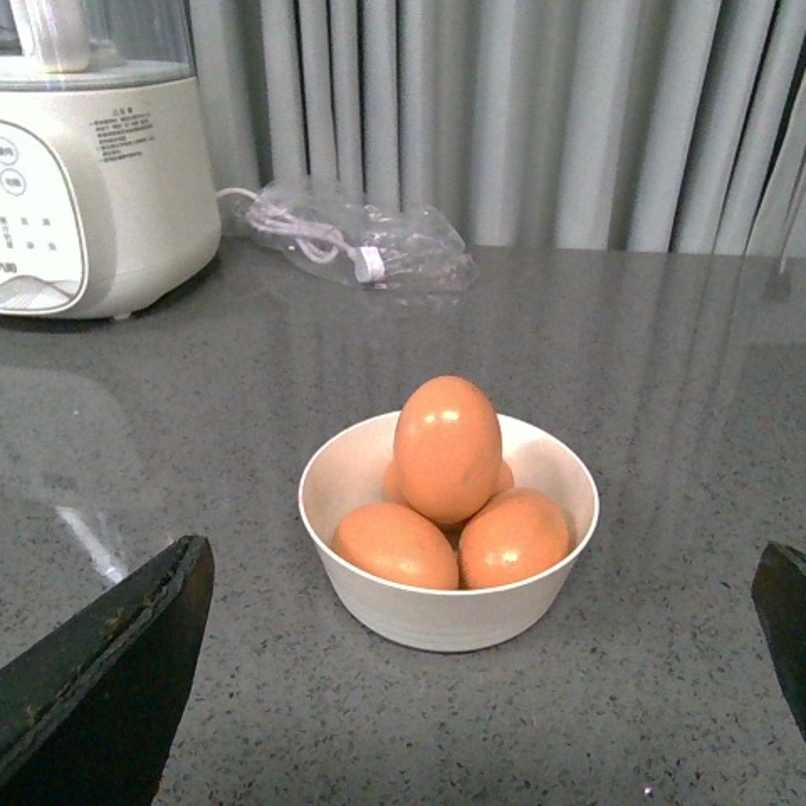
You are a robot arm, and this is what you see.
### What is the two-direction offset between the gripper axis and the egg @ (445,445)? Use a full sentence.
To line the gripper up with the egg @ (445,445) in its own frame, it should move 0.1 centimeters to the right and 6.6 centimeters down.

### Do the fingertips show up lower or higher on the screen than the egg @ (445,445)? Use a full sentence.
In the photo, the fingertips appear lower than the egg @ (445,445).

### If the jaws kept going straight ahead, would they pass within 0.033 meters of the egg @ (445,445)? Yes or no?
no

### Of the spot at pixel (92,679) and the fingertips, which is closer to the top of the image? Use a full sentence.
The fingertips are nearer the top of the image than the spot at pixel (92,679).

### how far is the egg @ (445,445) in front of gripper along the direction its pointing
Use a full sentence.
Along where the gripper points, the separation between its tips and the egg @ (445,445) is 13.4 centimeters.

